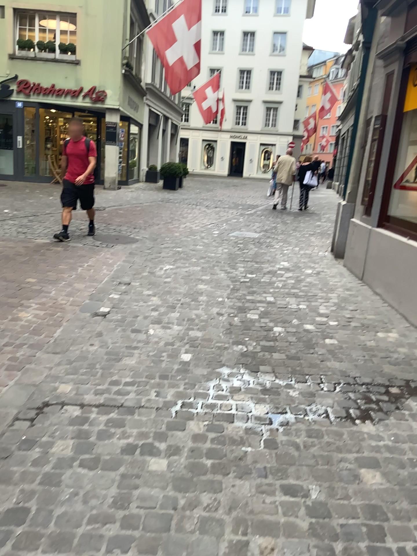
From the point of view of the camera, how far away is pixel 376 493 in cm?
192

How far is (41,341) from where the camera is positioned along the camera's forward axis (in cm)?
330

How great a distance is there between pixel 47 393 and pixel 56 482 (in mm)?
762

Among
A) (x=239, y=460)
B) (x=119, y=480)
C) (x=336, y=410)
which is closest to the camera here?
(x=119, y=480)

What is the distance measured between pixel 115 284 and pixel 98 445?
2549mm

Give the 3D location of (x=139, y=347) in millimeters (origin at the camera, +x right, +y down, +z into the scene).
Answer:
(-488, 537, 3281)

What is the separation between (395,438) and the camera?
90.2 inches

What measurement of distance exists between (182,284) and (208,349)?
1514 millimetres

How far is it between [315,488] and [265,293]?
2.78 m

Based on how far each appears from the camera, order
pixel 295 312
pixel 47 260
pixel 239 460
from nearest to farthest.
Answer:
pixel 239 460, pixel 295 312, pixel 47 260

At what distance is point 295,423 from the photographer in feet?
7.97

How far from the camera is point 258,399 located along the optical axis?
2.65 meters

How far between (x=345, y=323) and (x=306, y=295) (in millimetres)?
680

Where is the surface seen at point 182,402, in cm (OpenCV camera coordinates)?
(-14, 72, 257)

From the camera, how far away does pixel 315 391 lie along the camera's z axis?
9.13 ft

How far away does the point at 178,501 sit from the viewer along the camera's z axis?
184 centimetres

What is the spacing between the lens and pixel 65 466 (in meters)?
2.00

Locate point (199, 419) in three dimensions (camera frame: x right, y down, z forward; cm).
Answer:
(-4, 77, 241)

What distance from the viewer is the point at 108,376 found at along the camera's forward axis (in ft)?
9.33

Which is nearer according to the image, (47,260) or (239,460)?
(239,460)

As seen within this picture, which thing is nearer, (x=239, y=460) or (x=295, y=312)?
(x=239, y=460)

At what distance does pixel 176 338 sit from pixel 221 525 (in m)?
1.81
